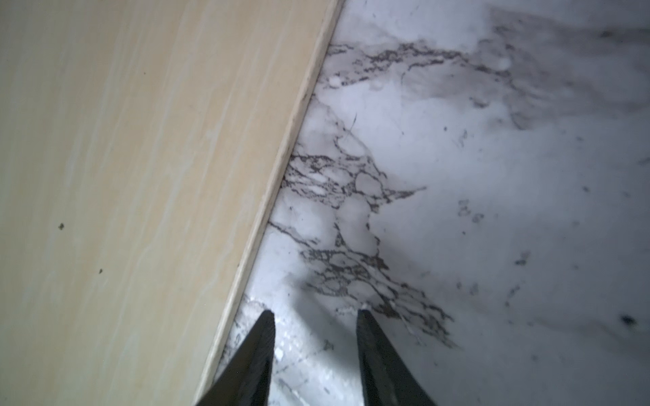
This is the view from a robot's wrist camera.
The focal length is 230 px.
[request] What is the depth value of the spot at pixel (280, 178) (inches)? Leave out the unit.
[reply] 4.4
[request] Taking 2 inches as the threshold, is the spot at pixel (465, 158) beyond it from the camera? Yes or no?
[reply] Yes.
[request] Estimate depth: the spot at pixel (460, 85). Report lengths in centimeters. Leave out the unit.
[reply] 9.1
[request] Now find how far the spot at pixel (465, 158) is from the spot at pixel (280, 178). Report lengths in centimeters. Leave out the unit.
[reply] 7.9
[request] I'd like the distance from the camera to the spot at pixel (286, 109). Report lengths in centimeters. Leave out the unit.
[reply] 11.2
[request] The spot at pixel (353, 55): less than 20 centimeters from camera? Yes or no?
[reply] Yes.
